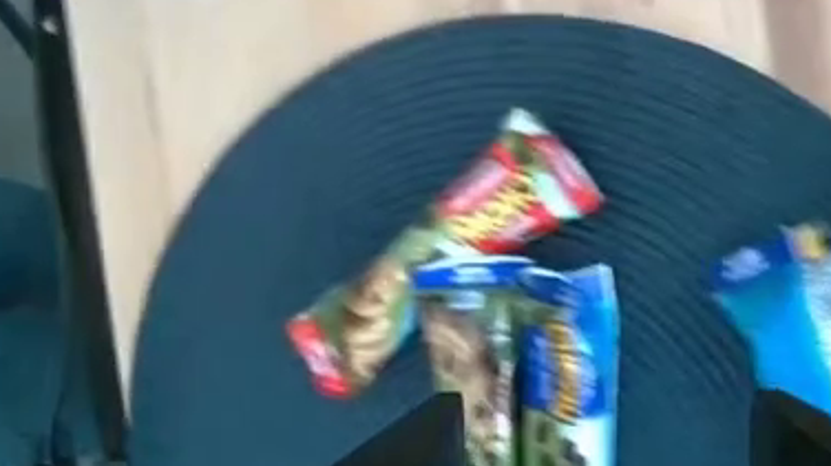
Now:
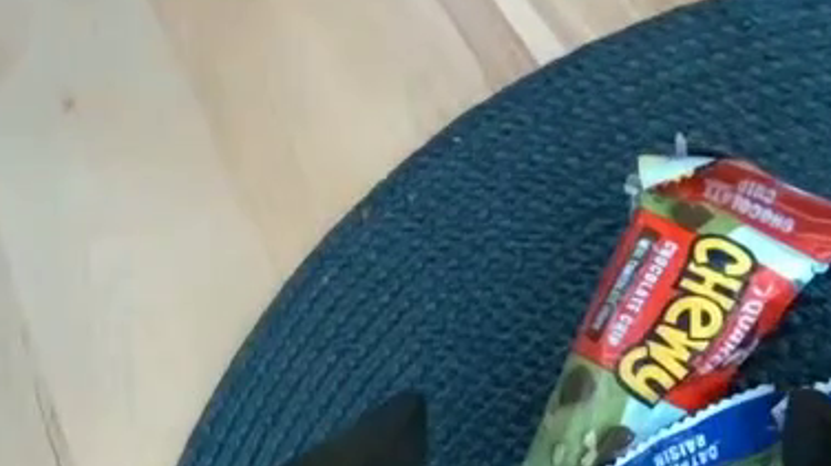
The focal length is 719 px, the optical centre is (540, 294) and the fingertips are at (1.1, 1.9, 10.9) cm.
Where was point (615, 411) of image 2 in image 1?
[442, 241]
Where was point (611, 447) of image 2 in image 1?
[433, 256]
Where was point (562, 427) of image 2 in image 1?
[414, 237]
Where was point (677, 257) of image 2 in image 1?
[503, 177]
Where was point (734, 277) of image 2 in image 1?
[526, 201]
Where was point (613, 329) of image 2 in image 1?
[457, 199]
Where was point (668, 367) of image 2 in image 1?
[474, 232]
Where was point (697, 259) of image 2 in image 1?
[511, 183]
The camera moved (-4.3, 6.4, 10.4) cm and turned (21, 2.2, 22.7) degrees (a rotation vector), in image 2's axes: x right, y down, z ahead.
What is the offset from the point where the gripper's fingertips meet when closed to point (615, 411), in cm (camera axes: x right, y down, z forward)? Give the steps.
Match in image 1: (442, 241)
Lens distortion: small
Without the rotation = (442, 241) rotated by (-21, -2.2, -22.7) degrees = (449, 556)
Disparity in x = 449 - 615 = -166 px
Pixels from centre = 449 - 540 = -91 px
Depth = (focal length × move right - pixels from centre × move ahead) / disparity = (719 × (-4.3) - (-91) × 10.4) / (-166) = (-3091.7 - (-946.4)) / (-166) = -2145.3 / (-166) = 12.9 cm
Right of the camera = (x - centre x) × depth / focal length = (615 - 540) × 12.9 / 719 = 1.3 cm
Down from the camera = (y - centre y) × depth / focal length = (411 - 294) × 12.9 / 719 = 2.1 cm
Offset = (right, down, depth) - fingertips = (1.3, 2.1, 12.9) - (1.1, 1.9, 10.9) = (0.2, 0.2, 2.0) cm
If I closed now, would that point be between the fingertips? no
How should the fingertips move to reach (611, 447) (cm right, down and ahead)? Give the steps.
Match in image 1: (433, 256)
Lens distortion: small
Without the rotation = (433, 256) rotated by (-21, -2.2, -22.7) degrees = (445, 575)
Disparity in x = 445 - 611 = -166 px
Pixels from centre = 445 - 540 = -95 px
Depth = (focal length × move right - pixels from centre × move ahead) / disparity = (719 × (-4.3) - (-95) × 10.4) / (-166) = (-3091.7 - (-988)) / (-166) = -2103.7 / (-166) = 12.7 cm
Right of the camera = (x - centre x) × depth / focal length = (611 - 540) × 12.7 / 719 = 1.3 cm
Down from the camera = (y - centre y) × depth / focal length = (447 - 294) × 12.7 / 719 = 2.7 cm
Offset = (right, down, depth) - fingertips = (1.3, 2.7, 12.7) - (1.1, 1.9, 10.9) = (0.2, 0.8, 1.8) cm
If I closed now, would that point be between the fingertips? maybe
